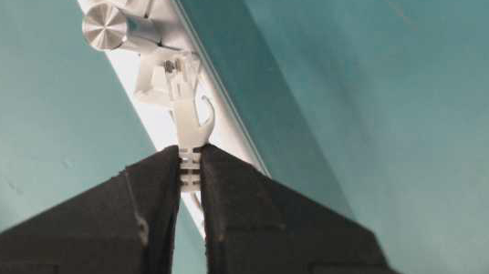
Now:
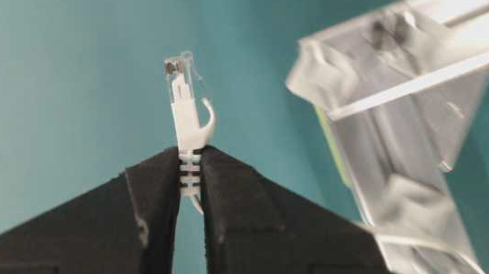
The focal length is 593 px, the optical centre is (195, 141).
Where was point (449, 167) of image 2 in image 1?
out of view
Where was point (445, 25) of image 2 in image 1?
out of view
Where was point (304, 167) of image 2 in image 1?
out of view
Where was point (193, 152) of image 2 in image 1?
moved
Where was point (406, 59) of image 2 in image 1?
out of view
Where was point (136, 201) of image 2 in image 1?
on the gripper
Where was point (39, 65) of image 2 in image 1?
out of view
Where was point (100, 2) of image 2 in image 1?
out of view
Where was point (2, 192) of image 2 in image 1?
out of view
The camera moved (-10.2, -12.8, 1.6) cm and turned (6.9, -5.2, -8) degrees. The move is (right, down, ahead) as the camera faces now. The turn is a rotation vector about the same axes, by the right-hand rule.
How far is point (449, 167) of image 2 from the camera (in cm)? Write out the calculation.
In image 1: out of view, so can't triangulate
Depth by eye ≈ 20.1 cm
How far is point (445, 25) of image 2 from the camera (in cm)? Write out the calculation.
In image 1: out of view, so can't triangulate
Depth by eye ≈ 20.0 cm
